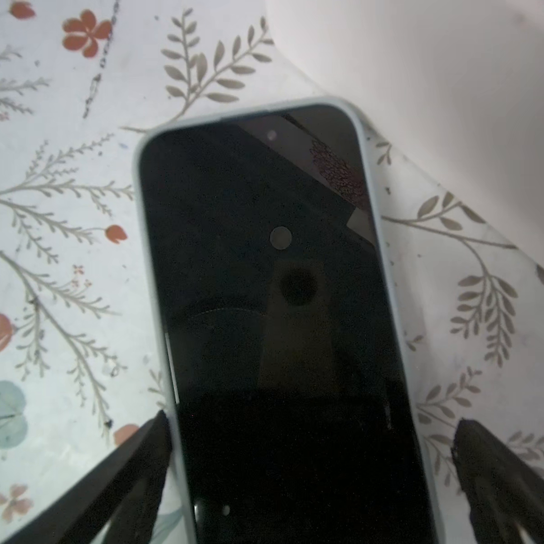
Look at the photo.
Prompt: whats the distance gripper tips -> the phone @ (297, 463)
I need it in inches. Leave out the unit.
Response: 0.3

